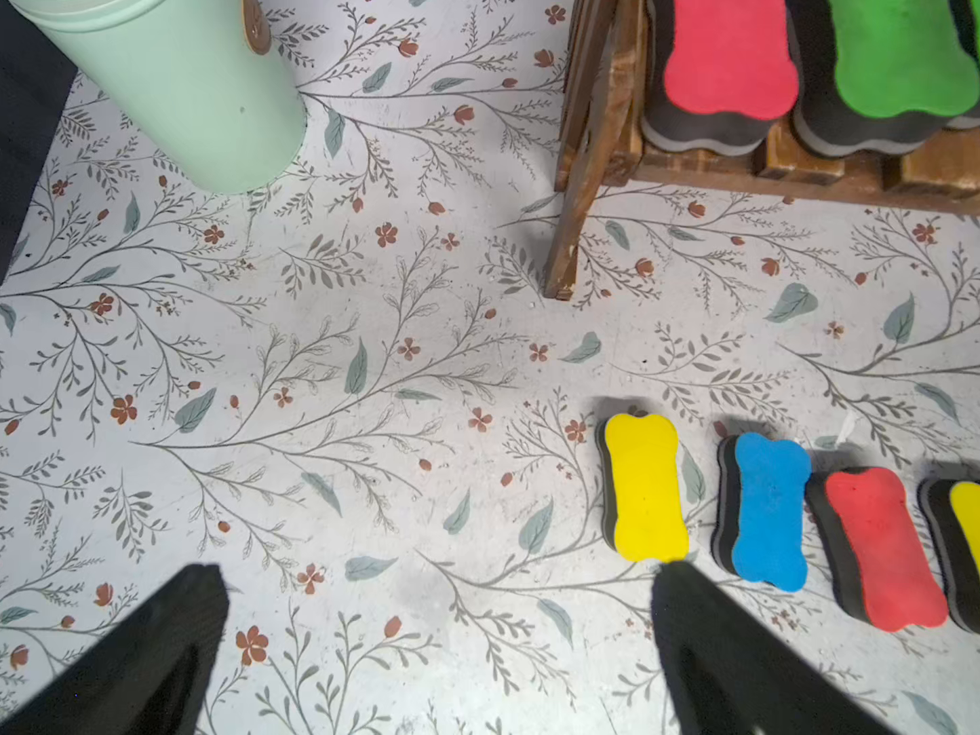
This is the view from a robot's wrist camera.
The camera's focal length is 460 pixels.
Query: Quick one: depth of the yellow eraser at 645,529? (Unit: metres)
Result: 0.240 m
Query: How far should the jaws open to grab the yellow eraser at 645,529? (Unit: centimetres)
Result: 3.7 cm
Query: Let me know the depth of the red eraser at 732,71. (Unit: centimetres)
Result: 13.4 cm
